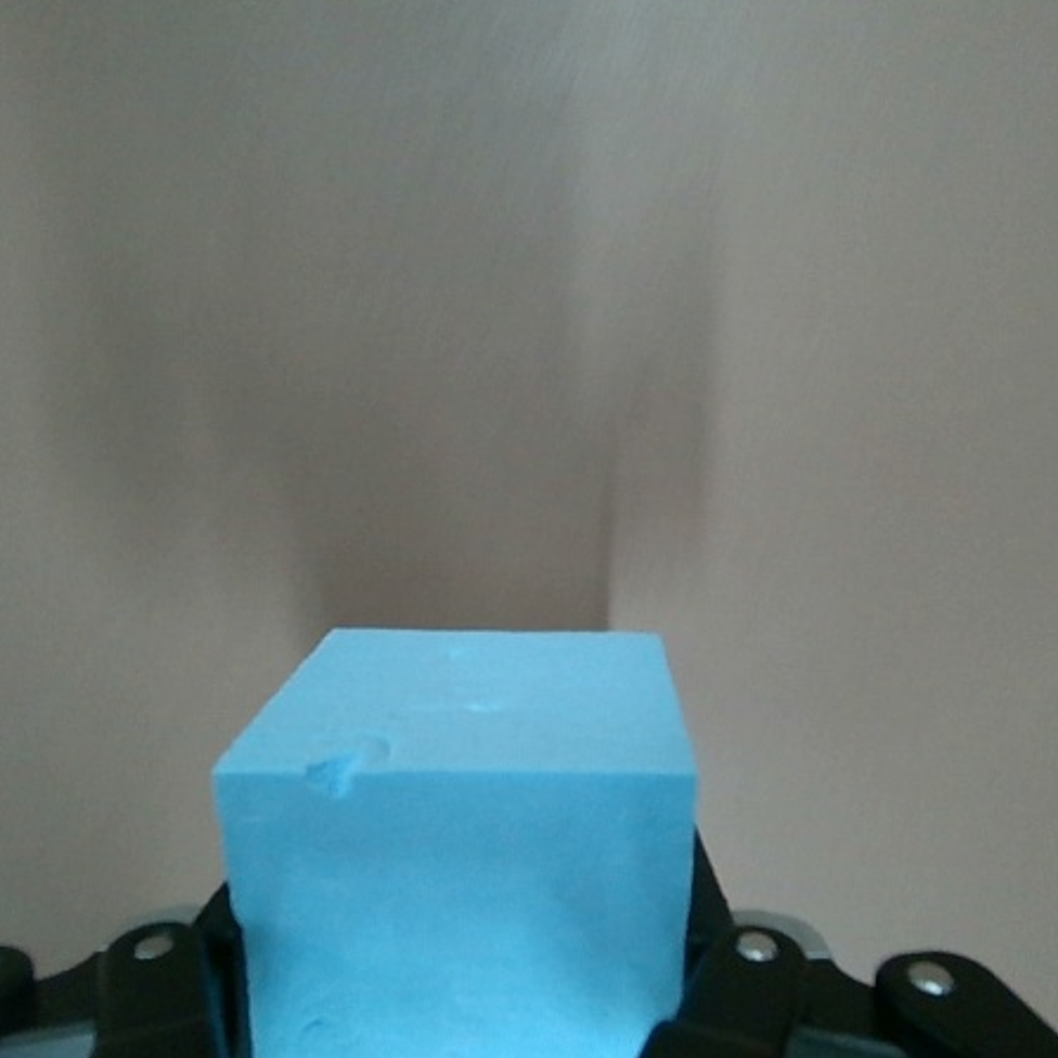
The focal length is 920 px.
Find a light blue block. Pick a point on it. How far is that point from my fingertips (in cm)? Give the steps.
Where the fingertips would meet: at (482, 891), depth ≈ 16.4 cm
Light blue block: at (455, 813), depth ≈ 11.1 cm
Forward = object depth - fingertip depth = 11.1 - 16.4 = -5.3 cm
Right of the fingertips ≈ 0.0 cm
Down from the fingertips ≈ -3.0 cm
Straight-line distance = sqrt(forward^2 + right^2 + down^2) = sqrt((-5.3)^2 + 0.0^2 + (-3.0)^2) = 6.1 cm
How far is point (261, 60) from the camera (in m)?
0.191
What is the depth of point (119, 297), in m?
0.196
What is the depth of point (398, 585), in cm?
20.9
